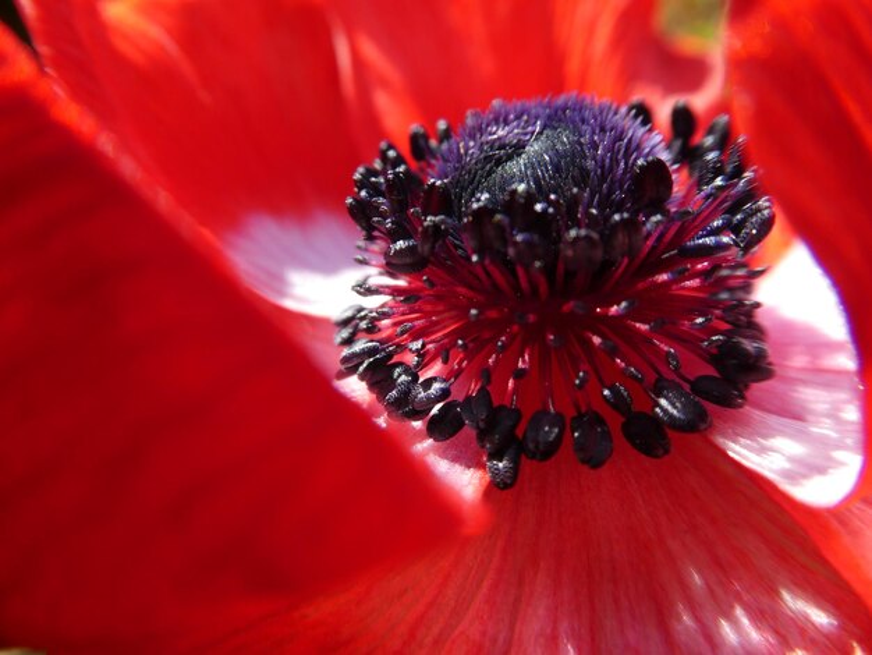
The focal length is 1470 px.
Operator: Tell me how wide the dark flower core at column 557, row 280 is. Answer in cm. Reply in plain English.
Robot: I'd estimate 2.4 cm.
